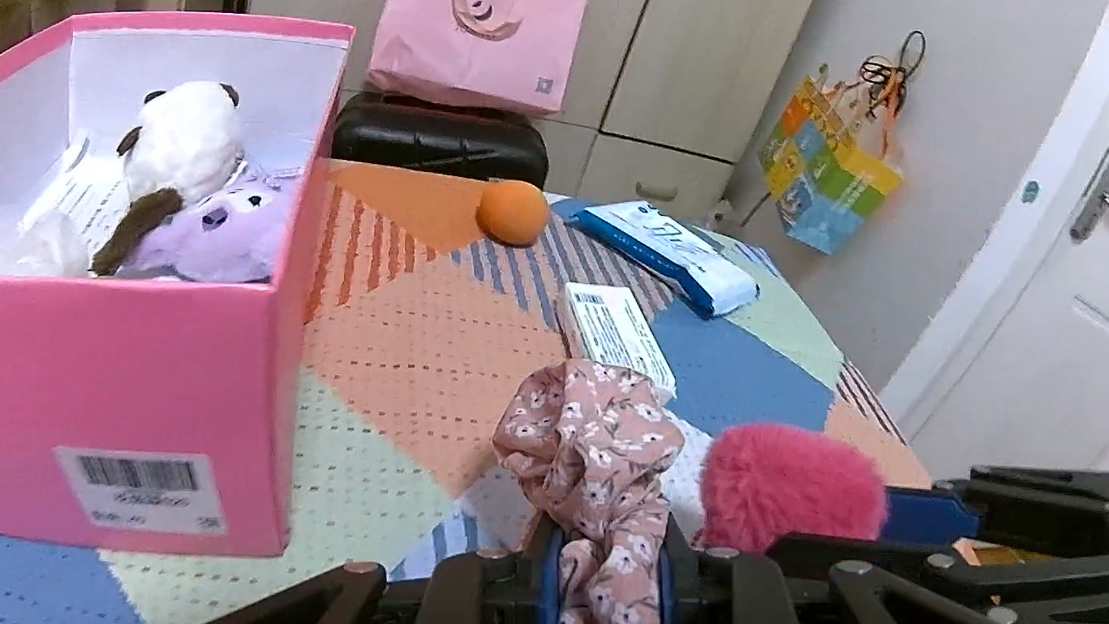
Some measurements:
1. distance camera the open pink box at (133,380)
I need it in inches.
roughly 4.2 inches
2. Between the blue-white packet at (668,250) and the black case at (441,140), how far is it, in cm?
roughly 58.6 centimeters
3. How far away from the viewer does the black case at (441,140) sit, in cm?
roughly 82.8 centimeters
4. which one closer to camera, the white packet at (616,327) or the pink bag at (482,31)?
the white packet
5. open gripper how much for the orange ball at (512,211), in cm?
roughly 4.5 centimeters
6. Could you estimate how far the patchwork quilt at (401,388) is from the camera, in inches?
roughly 10.0 inches
